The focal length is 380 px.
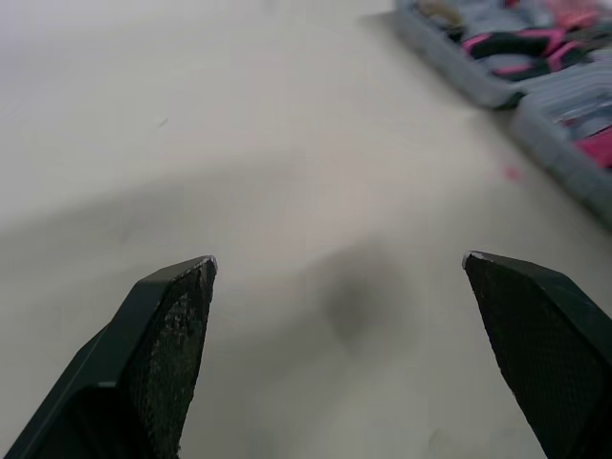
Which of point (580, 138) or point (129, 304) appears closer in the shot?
point (129, 304)

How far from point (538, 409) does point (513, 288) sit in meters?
0.02

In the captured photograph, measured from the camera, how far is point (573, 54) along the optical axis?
0.847 ft

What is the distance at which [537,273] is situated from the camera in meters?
0.08

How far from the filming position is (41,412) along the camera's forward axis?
54 millimetres

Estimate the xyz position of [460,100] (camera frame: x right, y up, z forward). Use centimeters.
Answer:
(9.2, 8.0, 22.8)

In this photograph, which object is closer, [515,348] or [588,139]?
[515,348]

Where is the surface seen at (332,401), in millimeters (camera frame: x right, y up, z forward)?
(7, -52, 114)

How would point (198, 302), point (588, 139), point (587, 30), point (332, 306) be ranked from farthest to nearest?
point (587, 30), point (588, 139), point (332, 306), point (198, 302)

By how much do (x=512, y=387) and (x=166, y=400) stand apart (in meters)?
0.07

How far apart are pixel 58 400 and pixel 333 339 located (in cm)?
8.8

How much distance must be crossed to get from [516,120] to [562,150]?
32 mm

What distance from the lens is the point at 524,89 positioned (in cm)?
22.0

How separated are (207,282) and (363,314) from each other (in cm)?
6.3

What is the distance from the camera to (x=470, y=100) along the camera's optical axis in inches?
9.09

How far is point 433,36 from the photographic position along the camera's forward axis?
245mm

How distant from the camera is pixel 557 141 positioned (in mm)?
197

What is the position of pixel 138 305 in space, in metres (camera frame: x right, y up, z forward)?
(-0.030, -0.013, 0.066)

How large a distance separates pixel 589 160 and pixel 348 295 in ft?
0.49

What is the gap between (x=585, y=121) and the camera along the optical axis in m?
0.22

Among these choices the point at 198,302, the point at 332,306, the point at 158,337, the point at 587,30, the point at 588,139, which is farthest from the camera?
the point at 587,30

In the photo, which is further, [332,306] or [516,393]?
[332,306]

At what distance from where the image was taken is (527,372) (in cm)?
7.5
